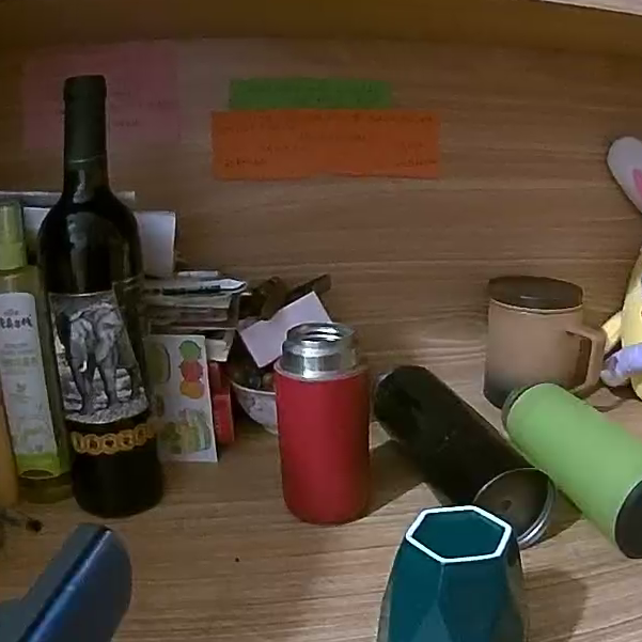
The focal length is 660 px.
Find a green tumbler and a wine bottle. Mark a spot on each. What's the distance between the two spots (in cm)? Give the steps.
Green tumbler: at (620, 484), depth ≈ 38.1 cm
Wine bottle: at (92, 248), depth ≈ 37.0 cm
Difference in the image plane ≈ 35.5 cm
Depth difference = 38.1 − 37.0 = 1.1 cm
Straight-line distance = √(difference in the image plane² + depth difference²) = √(35.5² + 1.1²) = 35.5 cm
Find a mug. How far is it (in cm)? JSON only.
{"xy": [537, 334], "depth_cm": 57.1}
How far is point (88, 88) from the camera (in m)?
0.35
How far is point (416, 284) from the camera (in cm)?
62.9
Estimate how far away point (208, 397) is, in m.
0.49
